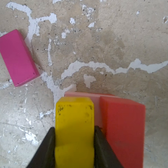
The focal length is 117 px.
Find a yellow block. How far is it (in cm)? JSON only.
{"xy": [74, 116], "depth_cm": 8.6}
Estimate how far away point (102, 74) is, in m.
0.152
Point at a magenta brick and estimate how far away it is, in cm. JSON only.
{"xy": [16, 57], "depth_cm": 14.0}
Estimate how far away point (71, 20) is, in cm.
15.9
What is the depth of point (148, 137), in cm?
14.5
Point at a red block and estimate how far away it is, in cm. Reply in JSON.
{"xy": [123, 125], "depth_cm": 8.7}
